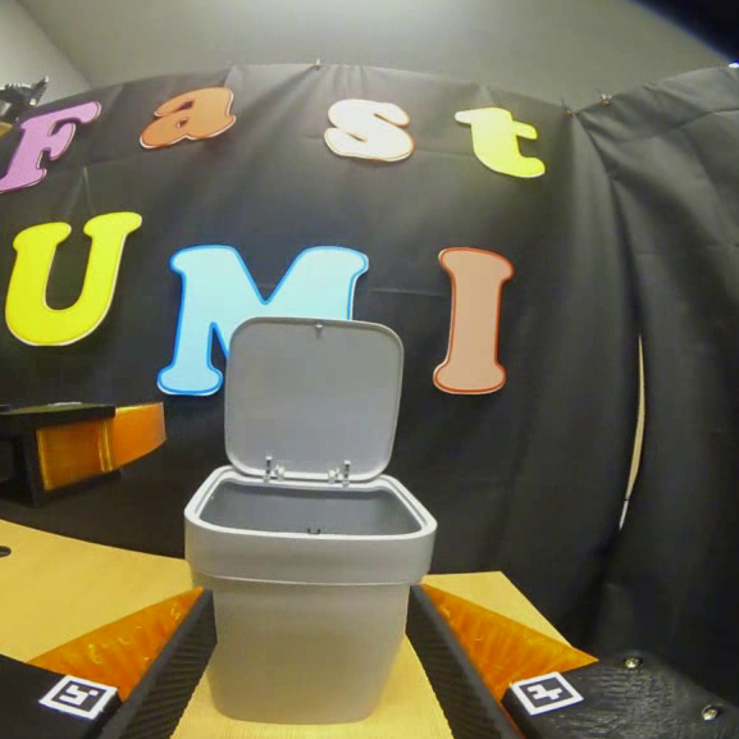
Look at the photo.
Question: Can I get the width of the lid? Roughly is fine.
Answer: I'd say 19cm.

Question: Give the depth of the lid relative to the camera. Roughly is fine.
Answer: 44cm or so.

